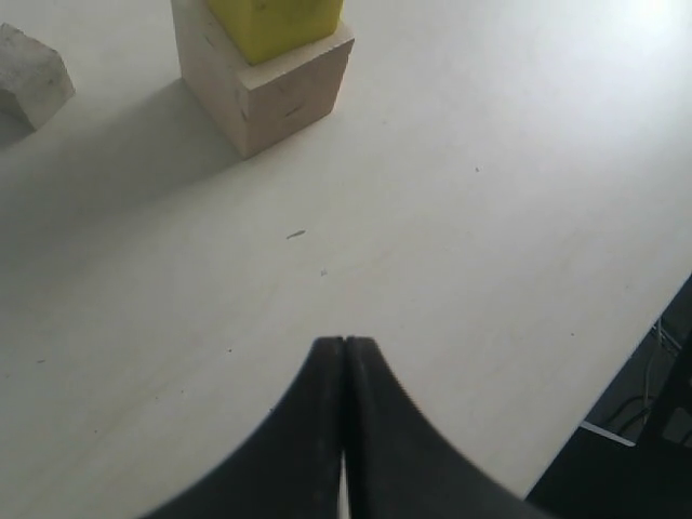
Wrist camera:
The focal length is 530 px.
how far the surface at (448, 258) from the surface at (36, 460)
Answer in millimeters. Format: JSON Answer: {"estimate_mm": 274}
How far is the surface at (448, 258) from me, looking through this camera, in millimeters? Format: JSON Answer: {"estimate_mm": 376}
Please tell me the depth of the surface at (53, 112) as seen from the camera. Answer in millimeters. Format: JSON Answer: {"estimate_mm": 353}
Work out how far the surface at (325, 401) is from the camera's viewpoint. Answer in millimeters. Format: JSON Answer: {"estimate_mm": 87}
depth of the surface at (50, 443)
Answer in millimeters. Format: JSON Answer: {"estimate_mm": 289}
